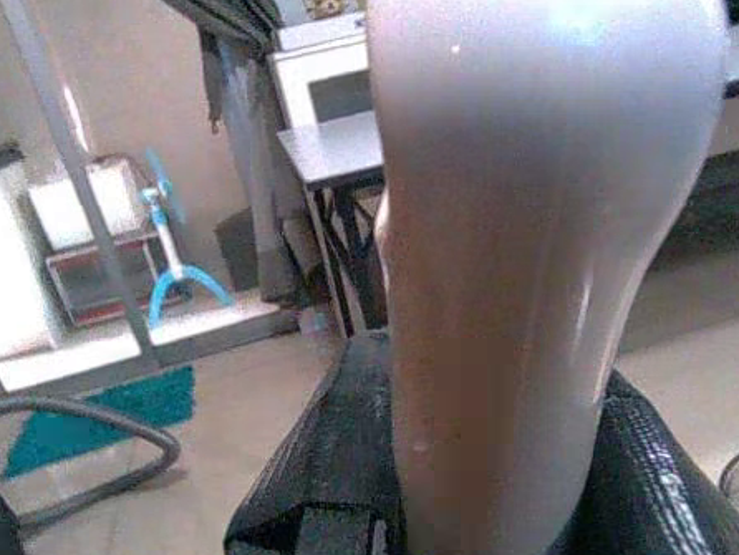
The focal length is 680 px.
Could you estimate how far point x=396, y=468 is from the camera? 6.3 centimeters
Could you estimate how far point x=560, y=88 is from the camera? 5.5 centimeters
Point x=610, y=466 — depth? 6.5 centimeters
